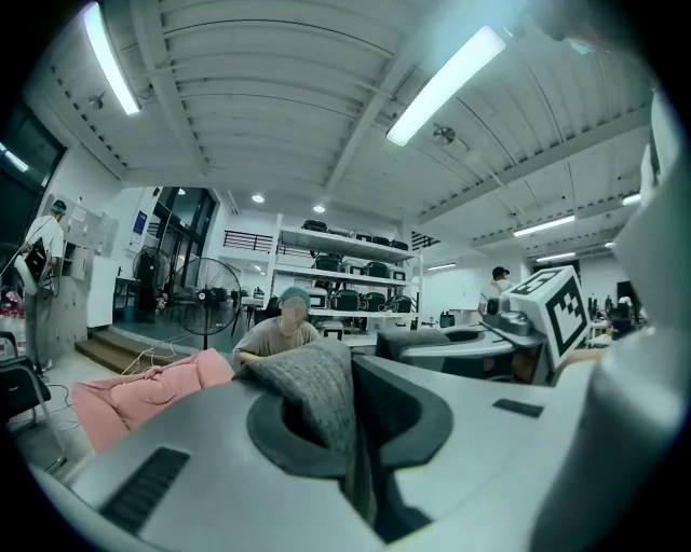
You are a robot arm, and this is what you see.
How far back from the lens is point (247, 216) in feet? Leave out the unit.
=> 23.5
So how far away from us is point (305, 195) in this picture in feet? Leave out the unit.
=> 7.7
Distance of point (230, 201) from the lens in feet? Leave out the unit.
=> 19.8
I'm trying to figure out if point (448, 196) or point (273, 214) is closer to the camera. Which?
=> point (448, 196)
How far away does point (360, 138) sit from the point where this was shot in feet? Leave out the unit.
=> 4.4
